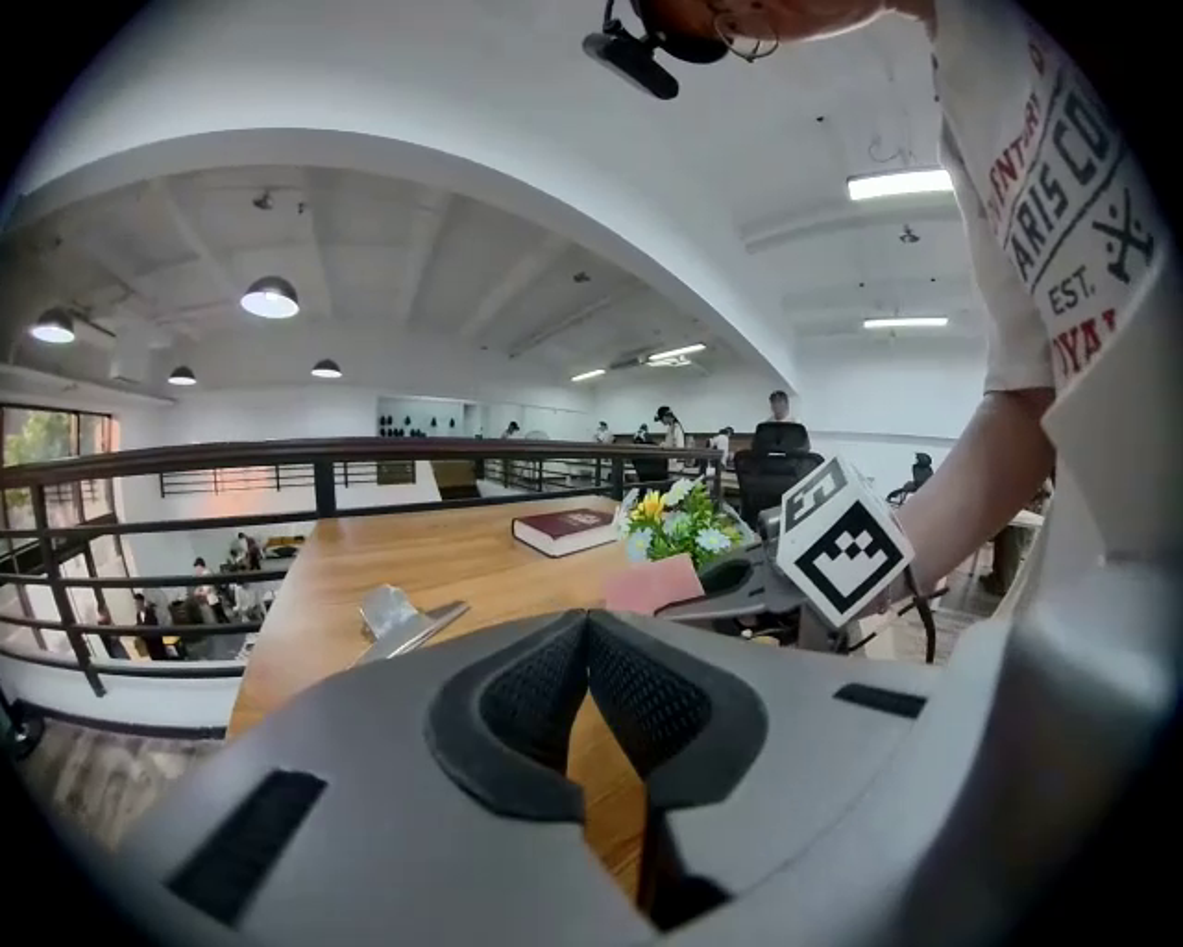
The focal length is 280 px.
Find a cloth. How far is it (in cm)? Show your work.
Position in the image: (647, 583)
Endpoints: (605, 601), (694, 569)
Apparent size = √((694 − 605)² + (601 − 569)²) = 95 px
Real size ≈ 8.4 cm
Depth = focal length × real size ÷ apparent size = 280 × 8.4 ÷ 95 = 24.8 cm
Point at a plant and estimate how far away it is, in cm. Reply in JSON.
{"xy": [675, 524], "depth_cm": 30.4}
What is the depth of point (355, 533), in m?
0.534
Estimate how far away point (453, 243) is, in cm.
263.7
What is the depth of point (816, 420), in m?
4.098
